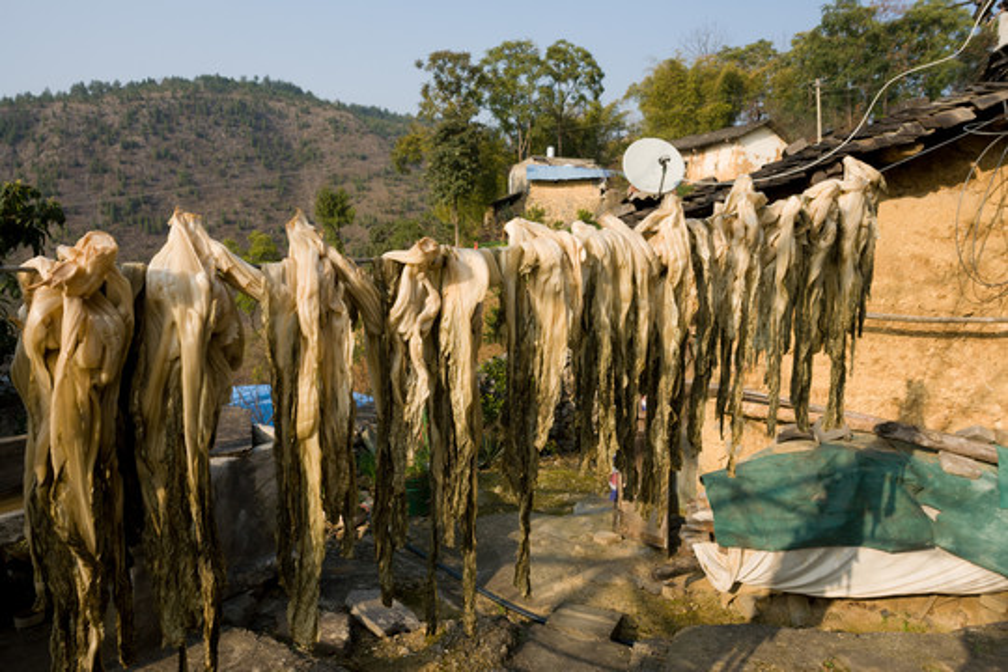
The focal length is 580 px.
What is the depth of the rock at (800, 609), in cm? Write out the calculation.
Edge pixels: (799, 595), (799, 627)
True span ≈ 36.1 cm
Span in the image = 627 − 595 = 32 px
Depth = focal length × true span ÷ span in the image = 580 × 36.1 ÷ 32 = 654.3 cm
